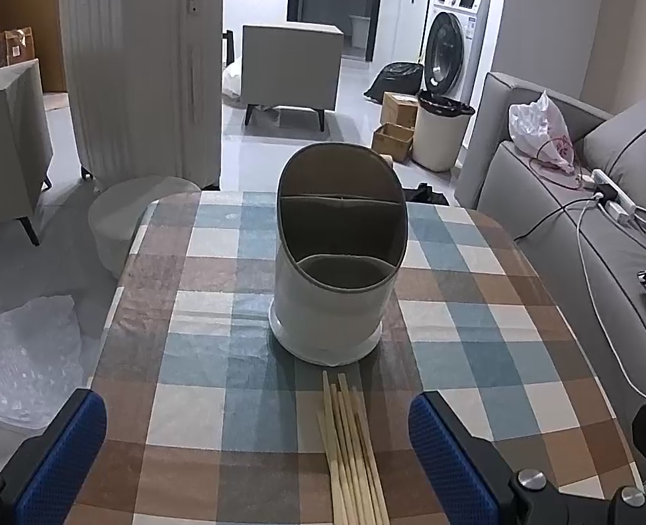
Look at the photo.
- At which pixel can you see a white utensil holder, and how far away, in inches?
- (x=339, y=261), 13.1 inches
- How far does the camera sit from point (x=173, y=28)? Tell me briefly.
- The estimated depth of point (x=173, y=28) from the camera is 31.2 inches.
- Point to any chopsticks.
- (x=359, y=499)
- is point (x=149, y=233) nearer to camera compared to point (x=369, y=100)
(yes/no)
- yes
